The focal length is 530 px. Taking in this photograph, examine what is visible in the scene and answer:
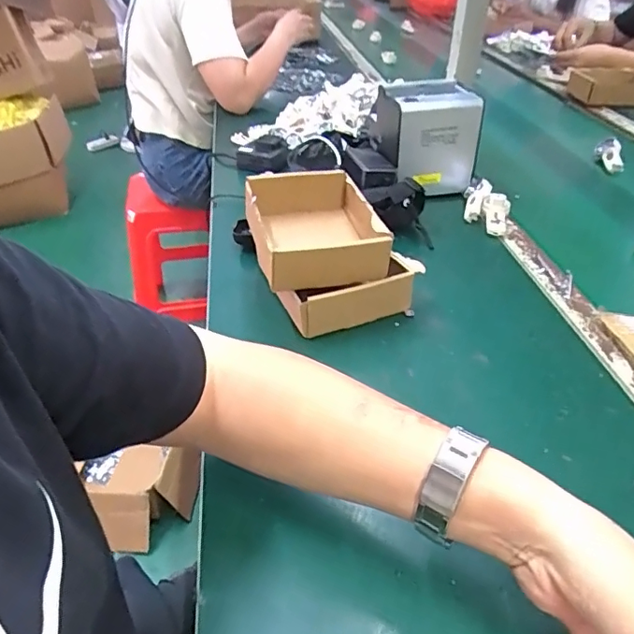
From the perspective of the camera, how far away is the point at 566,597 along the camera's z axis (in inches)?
10.56

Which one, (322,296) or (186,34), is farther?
(186,34)

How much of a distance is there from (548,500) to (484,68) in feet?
5.176

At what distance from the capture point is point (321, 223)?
2.211 ft

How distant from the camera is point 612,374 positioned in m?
0.524

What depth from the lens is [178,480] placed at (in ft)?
3.786

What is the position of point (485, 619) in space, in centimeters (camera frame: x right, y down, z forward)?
(11.5, 20.5, 35.7)

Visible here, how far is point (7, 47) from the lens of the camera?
198.1cm

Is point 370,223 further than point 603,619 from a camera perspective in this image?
Yes

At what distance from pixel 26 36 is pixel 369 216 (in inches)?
83.36

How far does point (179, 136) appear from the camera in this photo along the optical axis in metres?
1.266

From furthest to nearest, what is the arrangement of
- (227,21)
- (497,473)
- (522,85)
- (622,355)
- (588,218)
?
1. (522,85)
2. (227,21)
3. (588,218)
4. (622,355)
5. (497,473)

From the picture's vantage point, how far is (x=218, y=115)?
1184 mm

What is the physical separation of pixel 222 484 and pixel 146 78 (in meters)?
1.079

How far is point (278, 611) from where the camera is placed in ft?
1.175

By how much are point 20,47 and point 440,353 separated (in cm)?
216.4

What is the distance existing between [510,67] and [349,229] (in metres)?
1.215

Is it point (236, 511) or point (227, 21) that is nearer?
point (236, 511)

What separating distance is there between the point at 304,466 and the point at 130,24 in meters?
1.204

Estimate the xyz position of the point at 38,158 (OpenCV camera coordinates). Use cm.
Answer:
(-113.2, -64.5, 214.2)

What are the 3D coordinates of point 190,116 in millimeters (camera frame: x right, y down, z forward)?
(-300, -475, 1247)

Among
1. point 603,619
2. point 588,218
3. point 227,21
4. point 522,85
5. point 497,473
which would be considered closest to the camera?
point 603,619

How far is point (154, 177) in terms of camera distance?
1.328 m
